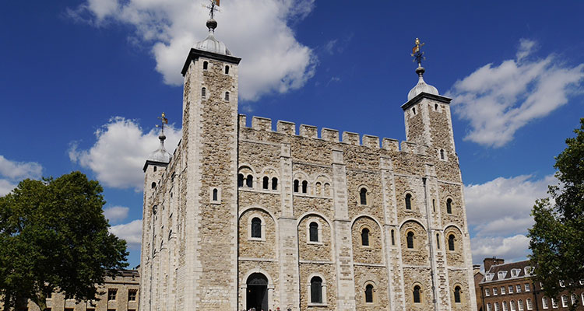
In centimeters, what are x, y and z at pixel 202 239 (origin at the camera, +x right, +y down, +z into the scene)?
(-463, 431, 2698)

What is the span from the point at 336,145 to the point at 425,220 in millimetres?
7622

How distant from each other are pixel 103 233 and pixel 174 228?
5994 millimetres

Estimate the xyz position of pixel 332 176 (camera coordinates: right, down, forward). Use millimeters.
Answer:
(2477, 1298, 31750)

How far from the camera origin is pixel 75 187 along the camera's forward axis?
112ft

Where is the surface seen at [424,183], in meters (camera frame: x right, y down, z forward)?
(8.76, 1.82, 34.56)

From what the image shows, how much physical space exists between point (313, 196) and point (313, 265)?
4024 millimetres

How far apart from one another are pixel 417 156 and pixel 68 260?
23282mm

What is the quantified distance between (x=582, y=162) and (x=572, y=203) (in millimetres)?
2320

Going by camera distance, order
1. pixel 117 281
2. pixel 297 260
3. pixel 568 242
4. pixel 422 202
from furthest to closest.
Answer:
pixel 117 281 → pixel 422 202 → pixel 297 260 → pixel 568 242

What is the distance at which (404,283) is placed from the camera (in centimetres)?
3155

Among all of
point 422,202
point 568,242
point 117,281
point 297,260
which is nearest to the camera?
point 568,242

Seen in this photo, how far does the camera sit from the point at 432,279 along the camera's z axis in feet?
107

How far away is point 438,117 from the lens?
121 ft

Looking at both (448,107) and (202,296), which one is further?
(448,107)

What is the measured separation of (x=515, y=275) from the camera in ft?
200

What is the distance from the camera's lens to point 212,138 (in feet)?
95.0

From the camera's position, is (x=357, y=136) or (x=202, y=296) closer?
(x=202, y=296)

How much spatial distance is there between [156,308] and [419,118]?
22.9 meters

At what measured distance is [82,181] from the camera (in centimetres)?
3541

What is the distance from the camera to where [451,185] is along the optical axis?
1403 inches

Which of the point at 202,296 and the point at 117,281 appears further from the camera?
the point at 117,281

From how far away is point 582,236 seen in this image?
2345 centimetres
